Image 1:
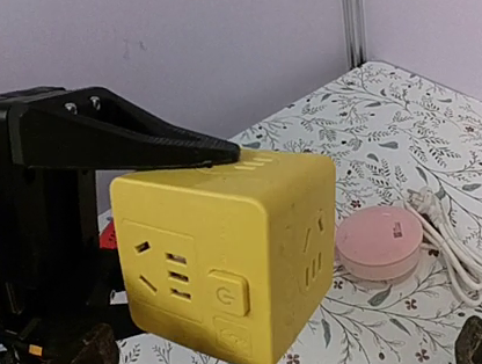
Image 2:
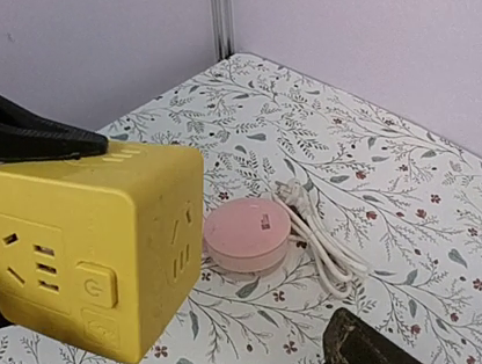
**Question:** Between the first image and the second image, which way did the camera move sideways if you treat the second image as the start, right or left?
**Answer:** Left.

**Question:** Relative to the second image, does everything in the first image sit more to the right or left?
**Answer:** Right.

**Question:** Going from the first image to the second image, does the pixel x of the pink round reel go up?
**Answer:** No.

